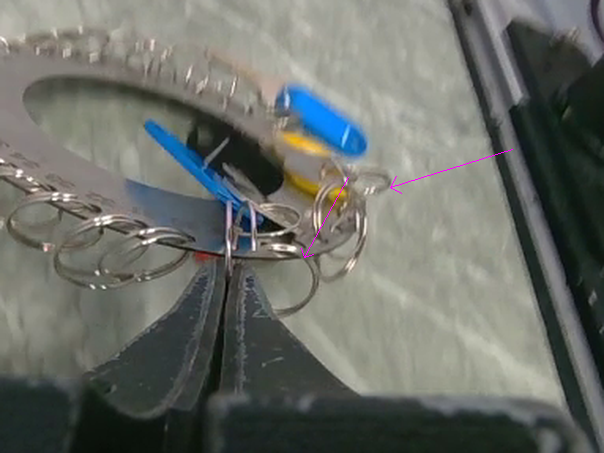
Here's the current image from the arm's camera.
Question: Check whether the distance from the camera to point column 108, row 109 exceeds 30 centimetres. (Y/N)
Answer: N.

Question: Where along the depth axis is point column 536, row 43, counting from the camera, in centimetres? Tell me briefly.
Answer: Point column 536, row 43 sits about 42.4 centimetres away.

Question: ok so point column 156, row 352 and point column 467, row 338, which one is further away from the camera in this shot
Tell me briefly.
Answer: It would be point column 467, row 338.

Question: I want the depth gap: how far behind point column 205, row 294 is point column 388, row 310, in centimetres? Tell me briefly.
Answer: By about 12.7 centimetres.

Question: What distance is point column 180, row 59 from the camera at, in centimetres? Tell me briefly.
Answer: Approximately 25.7 centimetres.

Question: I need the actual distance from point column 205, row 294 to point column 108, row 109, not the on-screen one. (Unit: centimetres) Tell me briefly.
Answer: Close to 14.3 centimetres.

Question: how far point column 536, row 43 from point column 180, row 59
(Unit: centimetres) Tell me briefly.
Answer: approx 27.3 centimetres

